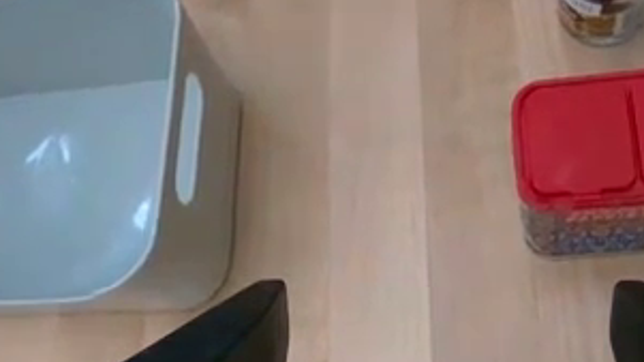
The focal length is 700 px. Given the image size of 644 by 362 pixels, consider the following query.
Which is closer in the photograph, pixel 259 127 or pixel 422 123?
pixel 422 123

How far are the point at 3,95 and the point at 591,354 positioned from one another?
13.34 inches

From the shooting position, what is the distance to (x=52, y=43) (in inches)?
14.04

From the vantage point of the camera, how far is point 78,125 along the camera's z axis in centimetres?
39.0

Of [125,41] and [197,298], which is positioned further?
[125,41]

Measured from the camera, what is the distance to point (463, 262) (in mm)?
305

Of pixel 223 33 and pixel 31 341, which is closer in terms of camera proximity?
pixel 31 341

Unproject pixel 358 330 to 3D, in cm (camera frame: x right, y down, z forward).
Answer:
(1.7, 6.7, 31.0)

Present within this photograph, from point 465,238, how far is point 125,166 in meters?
0.182

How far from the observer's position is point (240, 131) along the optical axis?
0.362m

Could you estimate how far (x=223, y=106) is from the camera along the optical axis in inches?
13.35

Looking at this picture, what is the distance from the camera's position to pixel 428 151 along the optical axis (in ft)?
1.074

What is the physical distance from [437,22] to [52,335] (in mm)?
248

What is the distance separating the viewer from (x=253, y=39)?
0.378m

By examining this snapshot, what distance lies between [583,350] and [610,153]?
0.325 feet

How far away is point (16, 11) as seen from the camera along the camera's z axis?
0.333 meters

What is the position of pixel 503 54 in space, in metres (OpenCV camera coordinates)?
(0.089, -0.061, 0.332)

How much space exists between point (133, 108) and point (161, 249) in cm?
13.5

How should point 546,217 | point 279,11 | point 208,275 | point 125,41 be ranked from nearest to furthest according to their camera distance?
point 546,217 → point 208,275 → point 125,41 → point 279,11

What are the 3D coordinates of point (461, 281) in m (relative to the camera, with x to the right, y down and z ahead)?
(0.062, 0.045, 0.303)

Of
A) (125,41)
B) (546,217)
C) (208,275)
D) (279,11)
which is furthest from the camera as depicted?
(279,11)

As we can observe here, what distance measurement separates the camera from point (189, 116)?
0.340 meters

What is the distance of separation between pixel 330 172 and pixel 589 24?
13.8 centimetres
